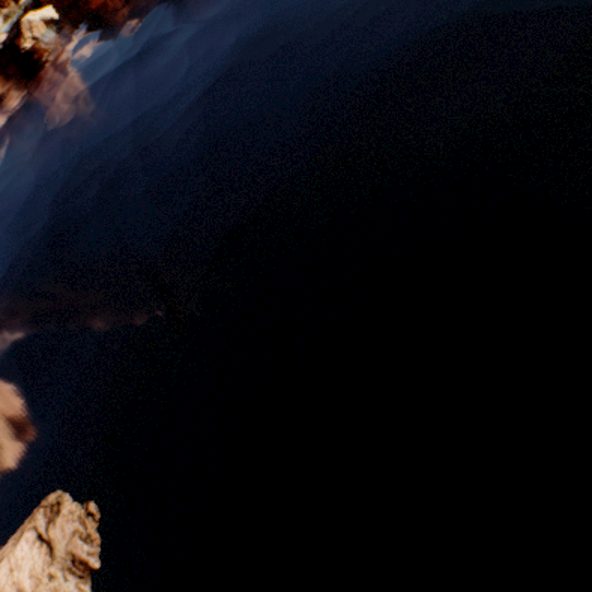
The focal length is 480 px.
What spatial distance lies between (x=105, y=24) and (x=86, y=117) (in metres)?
7.16

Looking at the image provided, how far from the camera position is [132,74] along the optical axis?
18026 millimetres

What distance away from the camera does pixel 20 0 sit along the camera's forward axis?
105ft

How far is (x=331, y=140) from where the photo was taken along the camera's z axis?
1075cm

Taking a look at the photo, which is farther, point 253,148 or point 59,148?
point 59,148

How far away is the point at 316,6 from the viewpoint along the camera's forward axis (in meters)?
13.8

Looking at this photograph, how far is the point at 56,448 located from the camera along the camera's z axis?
10.8 m

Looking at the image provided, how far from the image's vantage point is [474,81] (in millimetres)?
9296

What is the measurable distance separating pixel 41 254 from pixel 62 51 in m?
13.8

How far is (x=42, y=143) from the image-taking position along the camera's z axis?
18.9m

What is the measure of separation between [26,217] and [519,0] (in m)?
15.7

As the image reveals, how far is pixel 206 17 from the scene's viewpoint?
17.3m

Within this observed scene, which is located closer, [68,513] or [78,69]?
[68,513]

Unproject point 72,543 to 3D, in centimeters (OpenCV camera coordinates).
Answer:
(-372, 415, 916)

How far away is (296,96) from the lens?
12.2 meters

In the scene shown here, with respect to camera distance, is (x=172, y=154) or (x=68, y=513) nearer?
(x=68, y=513)

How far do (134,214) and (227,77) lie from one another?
16.6 ft

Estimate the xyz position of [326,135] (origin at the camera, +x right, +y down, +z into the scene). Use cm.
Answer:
(77, -379, 1091)

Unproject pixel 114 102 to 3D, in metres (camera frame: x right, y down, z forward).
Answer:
(-6.38, -7.06, 17.61)

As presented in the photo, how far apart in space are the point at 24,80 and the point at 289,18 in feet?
52.5

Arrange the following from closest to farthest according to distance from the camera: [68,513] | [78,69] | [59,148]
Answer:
[68,513] → [59,148] → [78,69]

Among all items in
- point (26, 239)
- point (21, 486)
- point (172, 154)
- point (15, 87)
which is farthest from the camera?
point (15, 87)

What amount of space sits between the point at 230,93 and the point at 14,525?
1145cm
